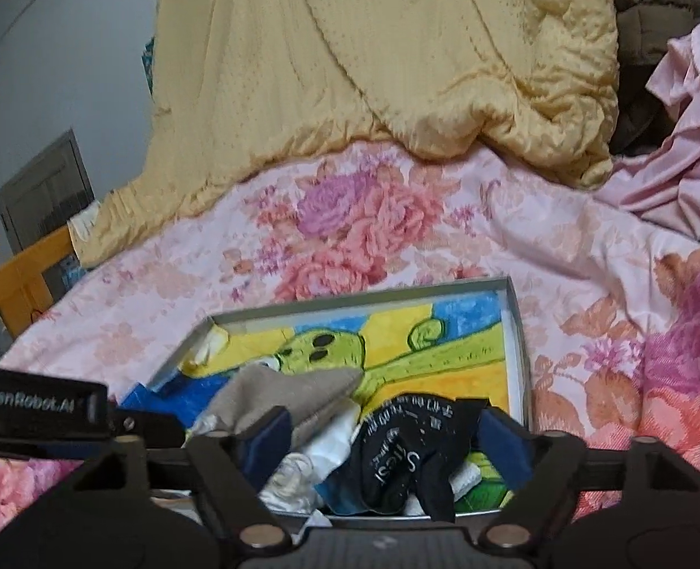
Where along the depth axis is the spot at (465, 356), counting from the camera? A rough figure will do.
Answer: The camera is 34 cm from the spot at (465, 356).
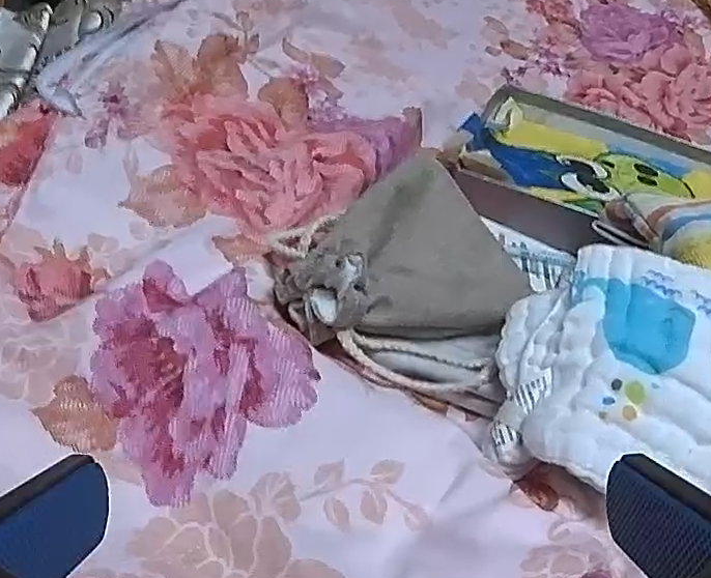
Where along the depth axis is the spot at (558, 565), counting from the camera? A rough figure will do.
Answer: The camera is 28 cm from the spot at (558, 565).
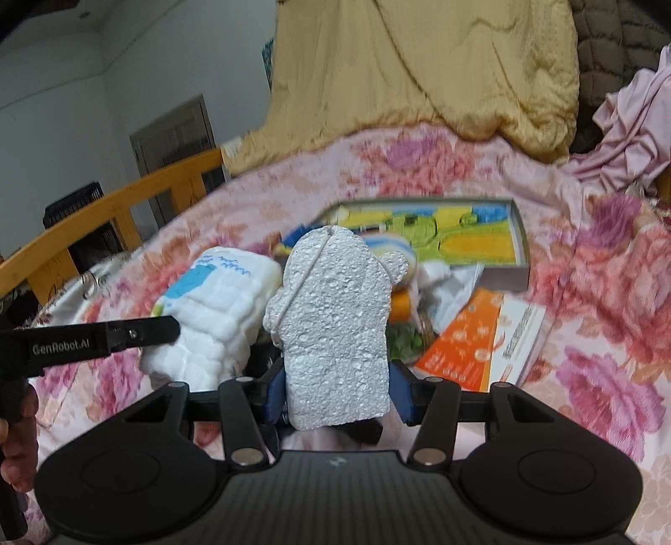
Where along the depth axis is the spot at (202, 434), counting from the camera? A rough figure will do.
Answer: The camera is 22 cm from the spot at (202, 434).
